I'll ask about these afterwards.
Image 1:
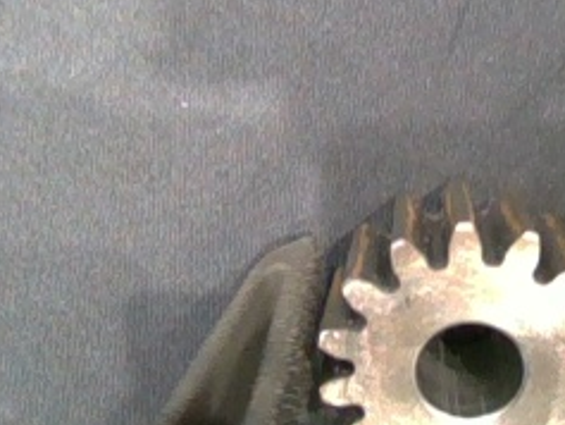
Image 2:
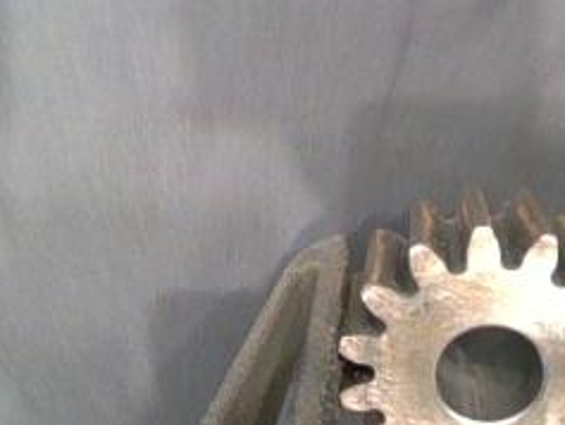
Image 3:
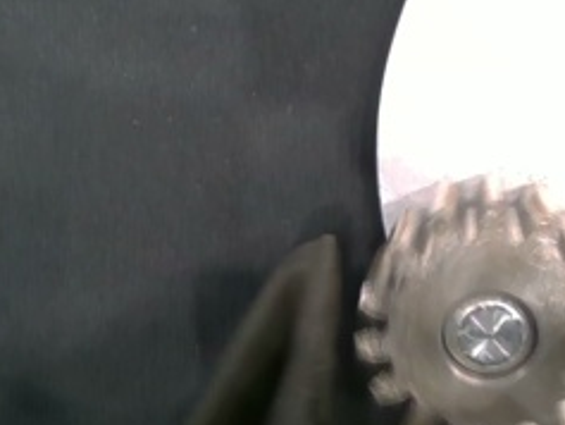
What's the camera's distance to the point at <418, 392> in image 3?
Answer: Approximately 0.116 m.
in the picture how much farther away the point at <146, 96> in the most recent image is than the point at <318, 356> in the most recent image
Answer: Roughly 0.059 m farther from the camera.
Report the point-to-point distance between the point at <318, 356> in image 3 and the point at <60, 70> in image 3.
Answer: Around 0.089 m.
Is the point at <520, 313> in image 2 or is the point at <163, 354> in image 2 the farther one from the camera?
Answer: The point at <163, 354> in image 2, it's more distant.
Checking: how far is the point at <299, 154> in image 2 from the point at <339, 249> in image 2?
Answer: About 0.026 m.
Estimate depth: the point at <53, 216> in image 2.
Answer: That's 0.150 m.
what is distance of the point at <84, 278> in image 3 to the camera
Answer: 0.169 m from the camera.
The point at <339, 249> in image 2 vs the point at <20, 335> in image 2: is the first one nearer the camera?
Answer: yes
